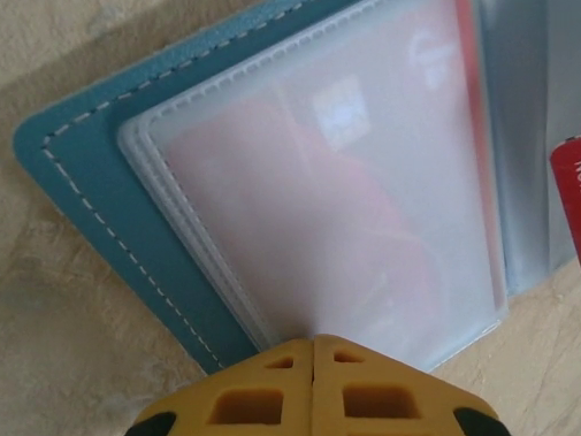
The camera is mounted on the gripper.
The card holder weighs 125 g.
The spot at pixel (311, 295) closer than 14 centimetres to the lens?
yes
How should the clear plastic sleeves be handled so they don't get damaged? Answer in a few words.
Gently, without pulling or creasing them.
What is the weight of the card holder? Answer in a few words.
125 g
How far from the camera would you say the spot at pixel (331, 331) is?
9.5 centimetres
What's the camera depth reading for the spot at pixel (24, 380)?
8.0 centimetres
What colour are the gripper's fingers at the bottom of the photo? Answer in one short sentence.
The gripper's fingers are yellow-orange.
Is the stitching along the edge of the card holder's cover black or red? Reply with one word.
White
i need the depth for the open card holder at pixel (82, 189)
6.4 centimetres
